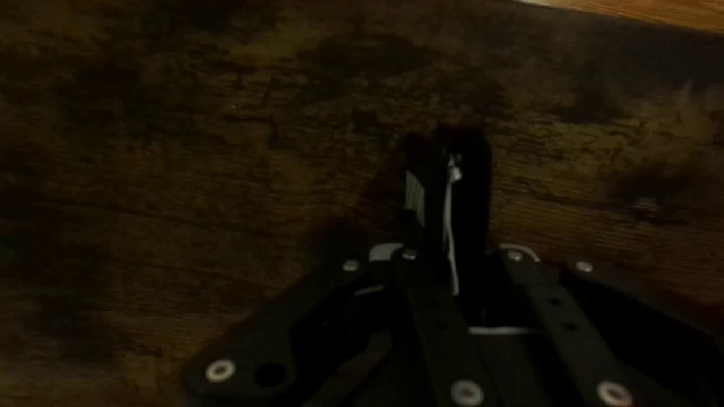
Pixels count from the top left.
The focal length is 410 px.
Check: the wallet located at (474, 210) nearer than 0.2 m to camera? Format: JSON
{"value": true}
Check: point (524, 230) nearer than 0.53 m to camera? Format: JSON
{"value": true}
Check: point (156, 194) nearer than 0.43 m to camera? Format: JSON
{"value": true}
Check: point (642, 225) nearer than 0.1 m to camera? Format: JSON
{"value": false}
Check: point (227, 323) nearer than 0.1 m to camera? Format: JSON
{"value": false}
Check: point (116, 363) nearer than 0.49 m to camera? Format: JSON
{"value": true}
